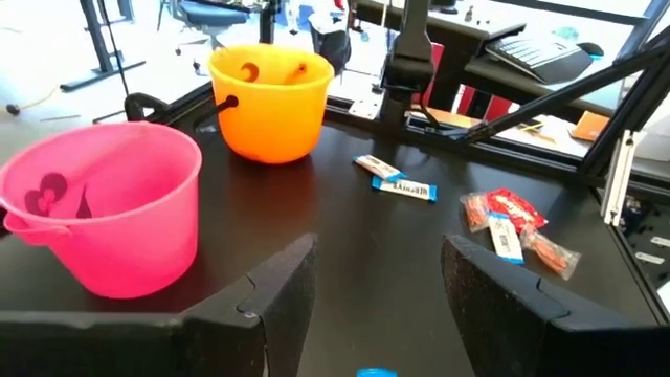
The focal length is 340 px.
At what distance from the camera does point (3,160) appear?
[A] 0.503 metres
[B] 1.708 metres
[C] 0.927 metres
[B] 1.708 metres
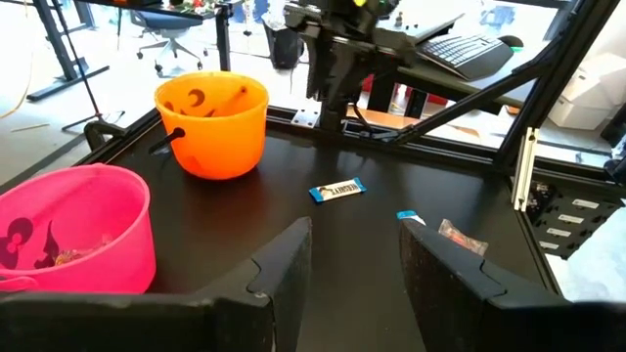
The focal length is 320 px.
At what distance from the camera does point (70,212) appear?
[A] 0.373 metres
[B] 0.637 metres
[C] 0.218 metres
[A] 0.373 metres
